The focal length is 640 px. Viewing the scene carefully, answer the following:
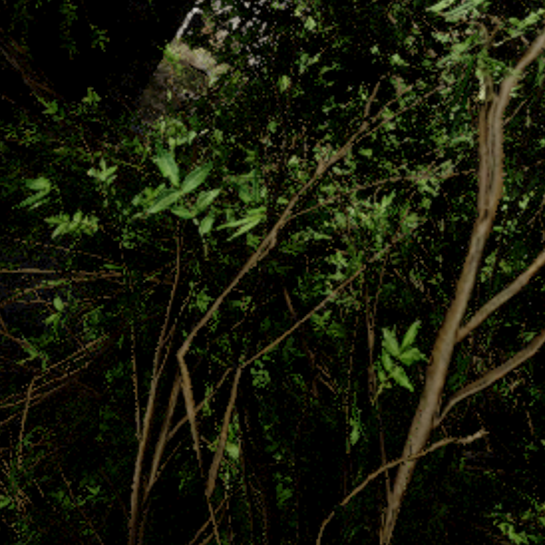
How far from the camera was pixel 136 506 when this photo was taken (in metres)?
1.30

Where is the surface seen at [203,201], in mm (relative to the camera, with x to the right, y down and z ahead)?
(-120, -124, 1077)

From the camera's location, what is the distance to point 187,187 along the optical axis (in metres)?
1.08

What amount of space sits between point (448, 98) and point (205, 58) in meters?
19.5

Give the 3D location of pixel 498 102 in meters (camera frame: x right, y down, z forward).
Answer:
(0.36, -0.28, 1.06)

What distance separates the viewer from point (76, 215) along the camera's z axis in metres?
1.60

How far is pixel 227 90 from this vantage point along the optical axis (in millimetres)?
4016

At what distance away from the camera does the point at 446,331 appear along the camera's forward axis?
45.1 inches

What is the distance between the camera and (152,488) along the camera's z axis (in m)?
1.35

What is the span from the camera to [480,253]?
3.63 ft

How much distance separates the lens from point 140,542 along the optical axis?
138cm

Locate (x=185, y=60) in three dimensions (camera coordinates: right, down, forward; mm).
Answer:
(-2959, -7212, 20820)

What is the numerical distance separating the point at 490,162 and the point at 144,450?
2.89 feet

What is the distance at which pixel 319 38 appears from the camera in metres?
3.75
